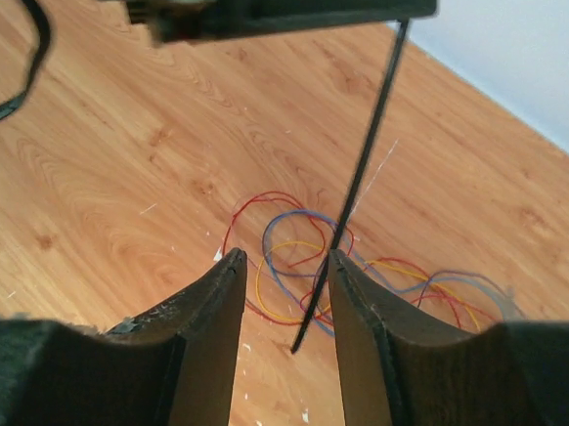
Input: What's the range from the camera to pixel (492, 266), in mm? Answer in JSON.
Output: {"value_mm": 460}
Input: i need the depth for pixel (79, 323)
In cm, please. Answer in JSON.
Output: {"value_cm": 35.9}
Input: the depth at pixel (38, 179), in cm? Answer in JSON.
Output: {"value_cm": 41.4}
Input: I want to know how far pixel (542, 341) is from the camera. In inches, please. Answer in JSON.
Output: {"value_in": 1.3}
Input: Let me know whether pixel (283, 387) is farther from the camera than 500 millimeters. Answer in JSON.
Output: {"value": false}
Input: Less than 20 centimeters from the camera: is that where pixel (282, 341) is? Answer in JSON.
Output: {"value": false}
